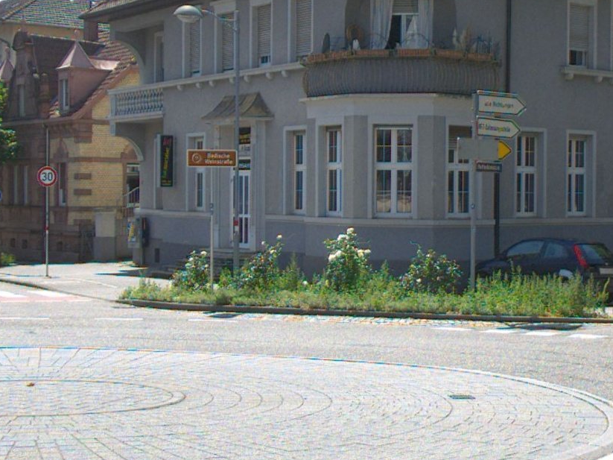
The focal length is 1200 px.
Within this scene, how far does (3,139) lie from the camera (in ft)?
167

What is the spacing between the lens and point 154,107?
40.2 m

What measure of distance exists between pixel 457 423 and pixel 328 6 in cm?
2375

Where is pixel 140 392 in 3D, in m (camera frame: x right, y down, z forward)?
(-1.46, 1.36, 10.77)

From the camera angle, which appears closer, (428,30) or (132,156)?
(428,30)

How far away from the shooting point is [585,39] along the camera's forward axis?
33580 mm

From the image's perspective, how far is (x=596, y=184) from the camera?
3364 cm

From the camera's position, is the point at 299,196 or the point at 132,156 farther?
the point at 132,156

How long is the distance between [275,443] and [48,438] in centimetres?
157

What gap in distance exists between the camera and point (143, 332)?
17.9 meters

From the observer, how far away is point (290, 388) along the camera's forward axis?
11.4 metres

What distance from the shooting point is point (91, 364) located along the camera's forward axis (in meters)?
13.3

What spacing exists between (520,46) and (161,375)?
70.8ft

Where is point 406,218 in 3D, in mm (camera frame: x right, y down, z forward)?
(2474, -273, 29613)

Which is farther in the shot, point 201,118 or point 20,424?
point 201,118

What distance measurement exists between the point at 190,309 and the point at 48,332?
5231 millimetres

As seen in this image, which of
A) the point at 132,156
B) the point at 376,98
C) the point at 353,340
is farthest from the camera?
the point at 132,156

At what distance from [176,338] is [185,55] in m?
22.0

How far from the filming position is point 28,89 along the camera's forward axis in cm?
5253

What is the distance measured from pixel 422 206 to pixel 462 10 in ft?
16.8

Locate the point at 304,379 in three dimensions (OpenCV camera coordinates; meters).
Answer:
(-0.02, 1.42, 12.01)

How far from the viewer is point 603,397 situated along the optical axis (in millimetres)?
11060

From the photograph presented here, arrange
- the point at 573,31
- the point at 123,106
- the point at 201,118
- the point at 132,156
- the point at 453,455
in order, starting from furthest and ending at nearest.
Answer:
1. the point at 132,156
2. the point at 123,106
3. the point at 201,118
4. the point at 573,31
5. the point at 453,455
